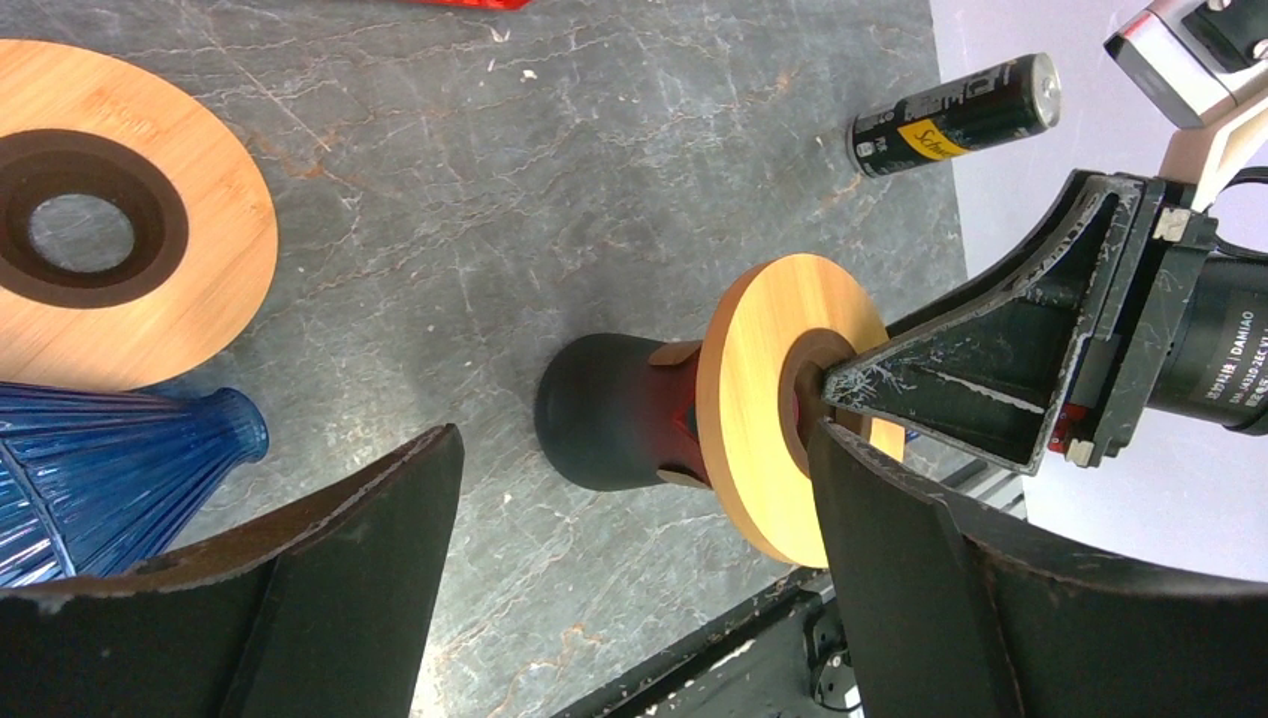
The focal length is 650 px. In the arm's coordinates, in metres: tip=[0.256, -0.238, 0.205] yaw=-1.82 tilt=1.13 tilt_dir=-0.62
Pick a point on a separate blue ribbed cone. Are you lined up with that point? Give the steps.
Separate blue ribbed cone: at (117, 459)
Spot straight below the gripper: (382, 441)
Offset right in the picture ≈ -0.097 m
Offset up in the picture ≈ -0.006 m
Picture right, in the arm's axes = (cos(yaw), sin(yaw)) = (cos(-1.82), sin(-1.82)) = (-0.247, -0.969)
Picture up, in the arm's axes = (-sin(yaw), cos(yaw)) = (0.969, -0.247)
Move = offset right × picture right + offset up × picture up = -0.097 × (-0.247, -0.969) + (-0.006) × (0.969, -0.247) = (0.018, 0.095) m
New position = tip + move = (0.256, -0.238) + (0.018, 0.095) = (0.274, -0.143) m
Distance to move = √(0.018² + 0.095²) = 0.097 m
Lined up (within 0.02 m)? 0.097 ≥ 0.02, so no
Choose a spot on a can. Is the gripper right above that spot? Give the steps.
Can: at (992, 108)
Spot straight below the gripper: (382, 441)
Offset right in the picture ≈ 0.373 m
Offset up in the picture ≈ 0.235 m
Picture right, in the arm's axes = (cos(yaw), sin(yaw)) = (cos(-1.82), sin(-1.82)) = (-0.247, -0.969)
Picture up, in the arm's axes = (-sin(yaw), cos(yaw)) = (0.969, -0.247)
Move = offset right × picture right + offset up × picture up = 0.373 × (-0.247, -0.969) + 0.235 × (0.969, -0.247) = (0.136, -0.419) m
New position = tip + move = (0.256, -0.238) + (0.136, -0.419) = (0.392, -0.657) m
Distance to move = √(0.136² + (-0.419)²) = 0.441 m
Lined up (within 0.02 m)? 0.441 ≥ 0.02, so no
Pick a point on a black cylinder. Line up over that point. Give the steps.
Black cylinder: at (1213, 380)
Spot straight below the gripper: (382, 441)
Offset right in the picture ≈ 0.174 m
Offset up in the picture ≈ 0.017 m
Picture right, in the arm's axes = (cos(yaw), sin(yaw)) = (cos(-1.82), sin(-1.82)) = (-0.247, -0.969)
Picture up, in the arm's axes = (-sin(yaw), cos(yaw)) = (0.969, -0.247)
Move = offset right × picture right + offset up × picture up = 0.174 × (-0.247, -0.969) + 0.017 × (0.969, -0.247) = (-0.027, -0.173) m
New position = tip + move = (0.256, -0.238) + (-0.027, -0.173) = (0.229, -0.411) m
Distance to move = √((-0.027)² + (-0.173)²) = 0.175 m
Lined up to begin with (within 0.02 m)? 0.175 ≥ 0.02, so no
